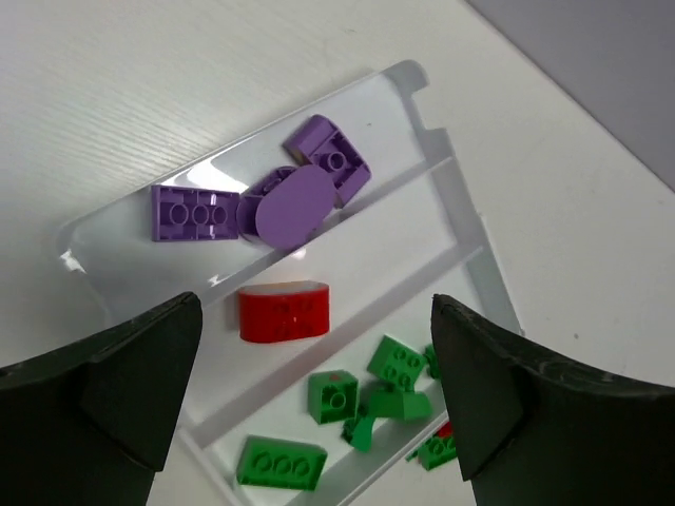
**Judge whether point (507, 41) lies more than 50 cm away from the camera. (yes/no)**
no

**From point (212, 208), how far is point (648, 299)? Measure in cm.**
54.5

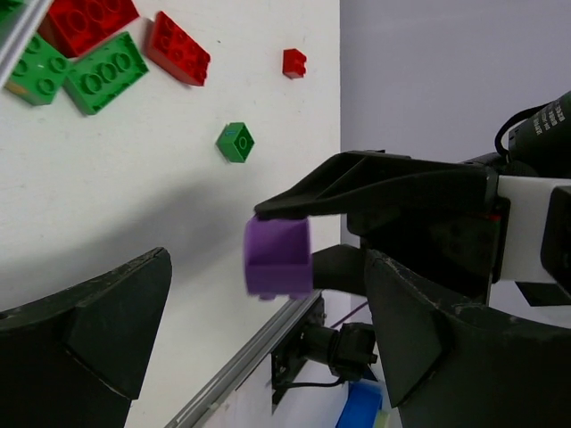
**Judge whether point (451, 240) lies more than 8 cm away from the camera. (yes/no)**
yes

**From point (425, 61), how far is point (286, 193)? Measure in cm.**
59.5

